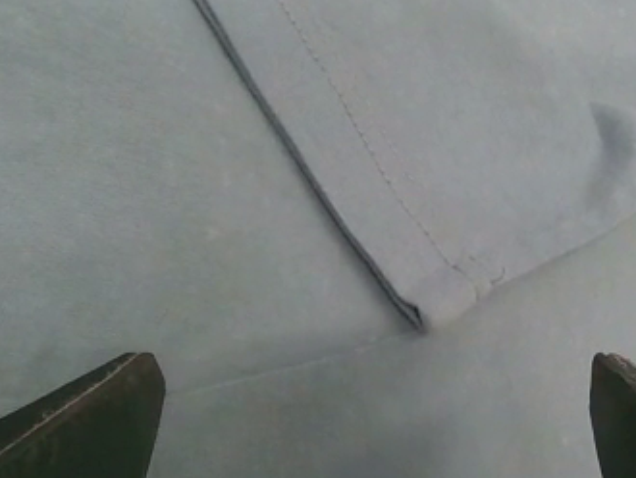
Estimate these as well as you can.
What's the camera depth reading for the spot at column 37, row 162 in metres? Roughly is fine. About 0.16 metres
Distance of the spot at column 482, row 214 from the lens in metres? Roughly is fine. About 0.20 metres
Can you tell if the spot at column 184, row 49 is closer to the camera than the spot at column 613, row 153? Yep
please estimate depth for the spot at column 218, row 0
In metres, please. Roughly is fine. About 0.18 metres
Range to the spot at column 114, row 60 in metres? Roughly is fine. About 0.17 metres
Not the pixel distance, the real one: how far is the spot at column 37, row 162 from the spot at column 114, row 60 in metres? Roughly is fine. About 0.03 metres
